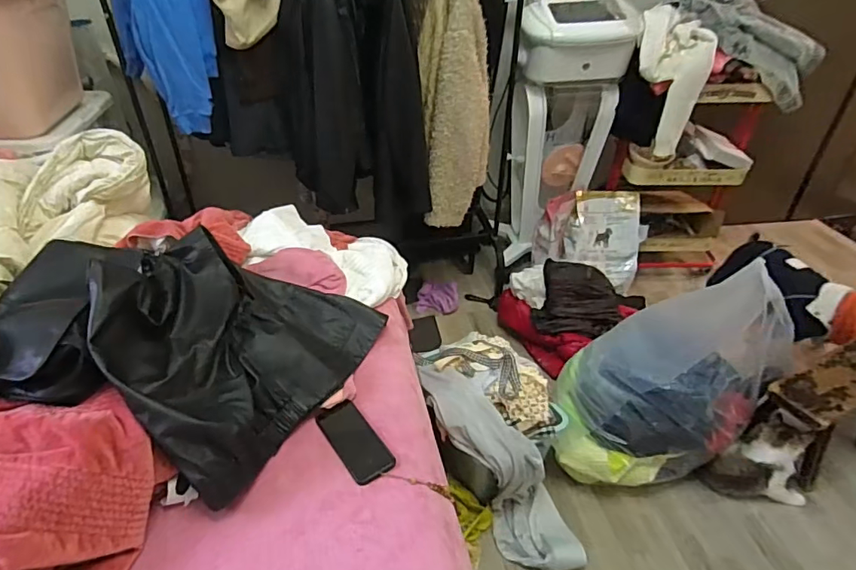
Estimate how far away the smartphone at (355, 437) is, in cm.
90.8
